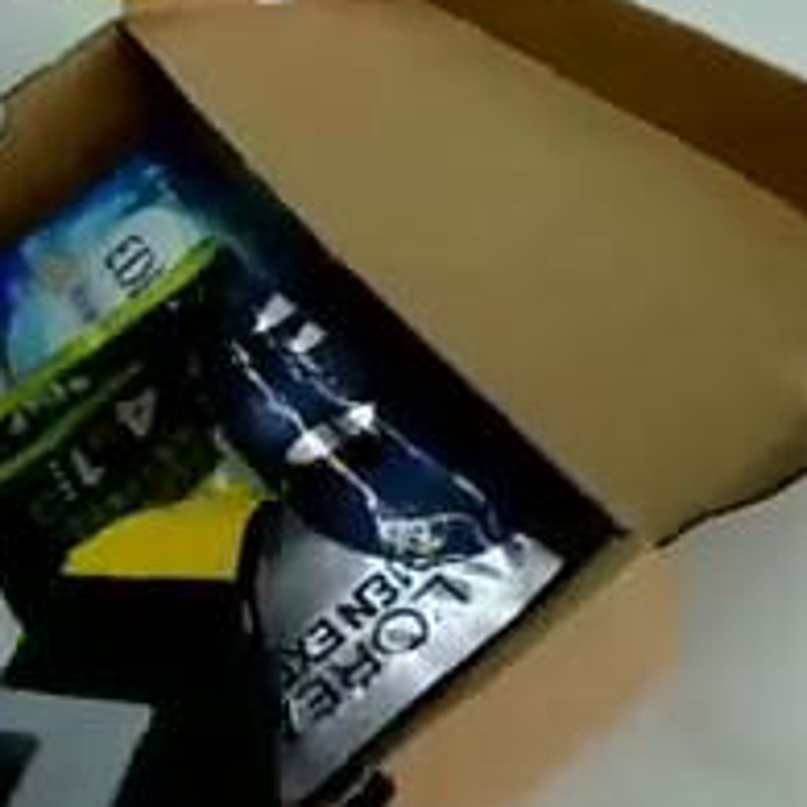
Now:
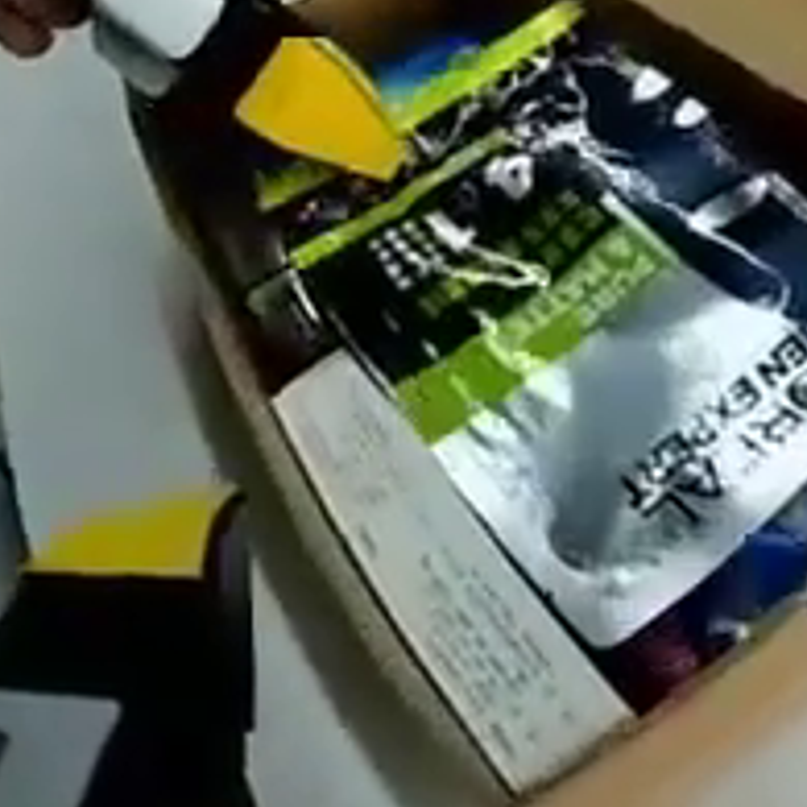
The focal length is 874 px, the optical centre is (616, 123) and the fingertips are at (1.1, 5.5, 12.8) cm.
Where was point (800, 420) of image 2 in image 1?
[382, 663]
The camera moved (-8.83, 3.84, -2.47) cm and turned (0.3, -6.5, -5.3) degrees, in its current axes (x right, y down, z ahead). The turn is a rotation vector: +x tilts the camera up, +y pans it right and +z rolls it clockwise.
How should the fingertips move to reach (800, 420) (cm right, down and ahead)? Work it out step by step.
Same point in image 1: (382, 663)
Lens distortion: too large to triangulate
Depth ≈ 17.8 cm
Right of the camera ≈ 4.0 cm
Down from the camera ≈ 6.4 cm
Offset = (right, down, depth) - fingertips = (4.0, 6.4, 17.8) - (1.1, 5.5, 12.8) = (2.9, 0.9, 5.0) cm
Would the fingertips close on that exact spot? no
